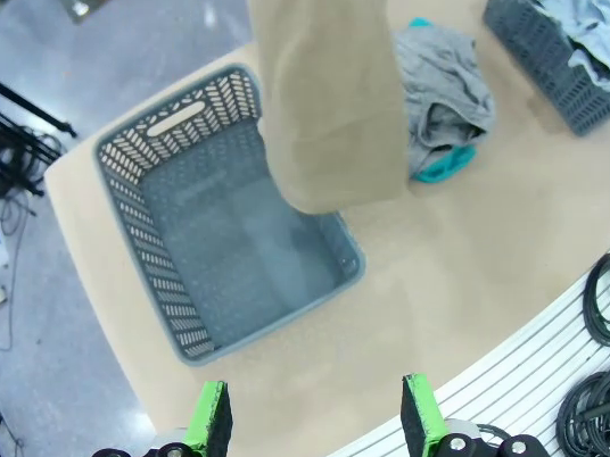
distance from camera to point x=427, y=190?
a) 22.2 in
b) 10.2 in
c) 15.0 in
a)
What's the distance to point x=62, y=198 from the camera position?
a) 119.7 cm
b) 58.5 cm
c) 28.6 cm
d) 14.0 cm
b)
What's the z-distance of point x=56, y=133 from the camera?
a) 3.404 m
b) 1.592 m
b)
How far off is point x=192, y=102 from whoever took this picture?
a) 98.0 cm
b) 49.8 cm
b)
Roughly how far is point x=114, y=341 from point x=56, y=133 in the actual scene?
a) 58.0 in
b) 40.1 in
a)
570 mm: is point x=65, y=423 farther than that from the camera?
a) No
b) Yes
b)
